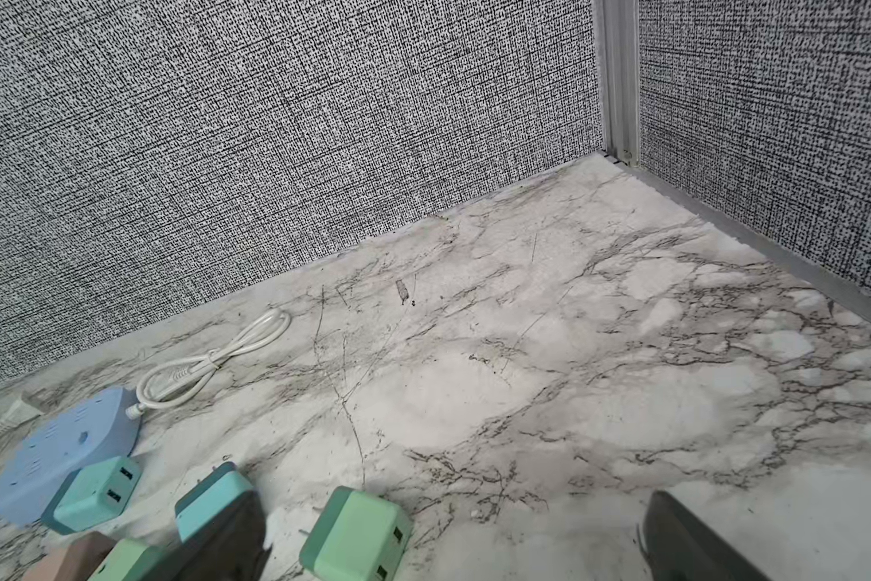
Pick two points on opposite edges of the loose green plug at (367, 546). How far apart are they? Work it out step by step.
Actual size ≈ 5.1 cm
Edges: (316, 523), (401, 562)
Size in the image = sqrt((401 - 316)^2 + (562 - 523)^2) = 94 px
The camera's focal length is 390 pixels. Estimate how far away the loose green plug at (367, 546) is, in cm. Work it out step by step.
Depth = focal length * actual size / size in the image = 390 * 5.1 / 94 = 21.2 cm
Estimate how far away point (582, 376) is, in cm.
26.5
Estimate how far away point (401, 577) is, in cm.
20.6
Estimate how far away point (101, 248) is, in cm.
53.0
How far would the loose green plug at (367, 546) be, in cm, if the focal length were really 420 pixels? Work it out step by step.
Depth = focal length * actual size / size in the image = 420 * 5.1 / 94 = 22.8 cm
